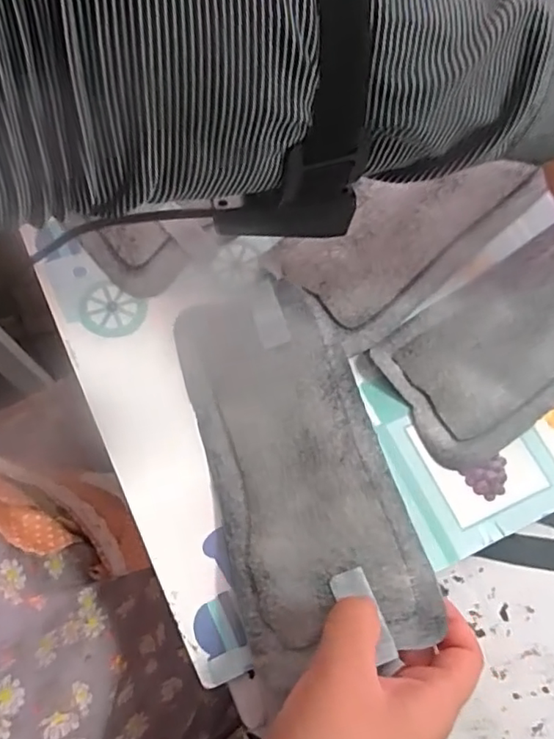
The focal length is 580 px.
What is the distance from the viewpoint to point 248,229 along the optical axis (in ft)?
0.968

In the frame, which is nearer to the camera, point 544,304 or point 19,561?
point 19,561

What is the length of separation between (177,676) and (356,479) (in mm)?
240

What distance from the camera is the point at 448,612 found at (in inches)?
10.63

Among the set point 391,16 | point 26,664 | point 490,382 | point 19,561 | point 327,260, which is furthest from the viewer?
point 327,260

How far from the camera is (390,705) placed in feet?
0.722

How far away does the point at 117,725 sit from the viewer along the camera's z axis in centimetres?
35.9

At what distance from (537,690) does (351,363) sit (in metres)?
0.212

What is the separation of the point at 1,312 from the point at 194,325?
55.2 centimetres

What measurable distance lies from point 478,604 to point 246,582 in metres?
0.133

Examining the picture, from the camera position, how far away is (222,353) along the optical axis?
35.2 centimetres

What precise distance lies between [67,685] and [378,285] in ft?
0.985

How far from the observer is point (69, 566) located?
367 mm

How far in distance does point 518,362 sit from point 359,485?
5.26 inches

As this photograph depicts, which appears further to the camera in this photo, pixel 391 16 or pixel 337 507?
pixel 337 507

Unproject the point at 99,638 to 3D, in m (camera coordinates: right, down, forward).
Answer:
(-0.109, 0.166, 0.335)

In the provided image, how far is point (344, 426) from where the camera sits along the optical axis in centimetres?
32.7

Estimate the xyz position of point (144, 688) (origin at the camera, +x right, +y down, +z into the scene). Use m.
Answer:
(-0.095, 0.230, 0.388)

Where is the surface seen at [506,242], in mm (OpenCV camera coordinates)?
(153, -81, 395)

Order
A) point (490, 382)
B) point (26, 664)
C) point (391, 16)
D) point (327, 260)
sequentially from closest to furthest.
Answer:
point (391, 16) < point (26, 664) < point (490, 382) < point (327, 260)

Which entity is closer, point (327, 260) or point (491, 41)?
point (491, 41)

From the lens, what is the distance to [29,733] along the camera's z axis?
263 millimetres

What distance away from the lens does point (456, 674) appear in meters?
0.240
